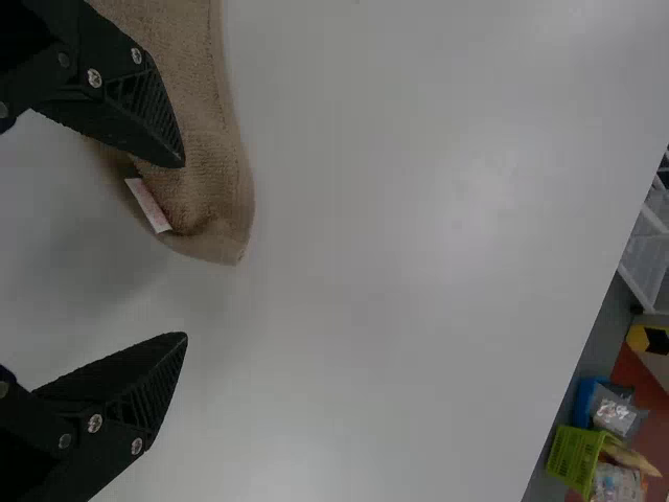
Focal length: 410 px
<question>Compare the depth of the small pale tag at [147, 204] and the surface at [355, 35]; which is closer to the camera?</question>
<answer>the small pale tag at [147, 204]</answer>
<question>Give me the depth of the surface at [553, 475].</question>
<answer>approx. 1568 millimeters</answer>
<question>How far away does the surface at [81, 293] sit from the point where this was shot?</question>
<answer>approx. 190 millimeters</answer>
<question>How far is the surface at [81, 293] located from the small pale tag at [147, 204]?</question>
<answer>approx. 52 millimeters</answer>
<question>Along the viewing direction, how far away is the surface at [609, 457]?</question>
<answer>approx. 1526 millimeters</answer>
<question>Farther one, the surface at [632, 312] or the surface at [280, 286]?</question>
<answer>the surface at [632, 312]</answer>
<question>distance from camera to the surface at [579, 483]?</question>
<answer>approx. 1480 millimeters</answer>
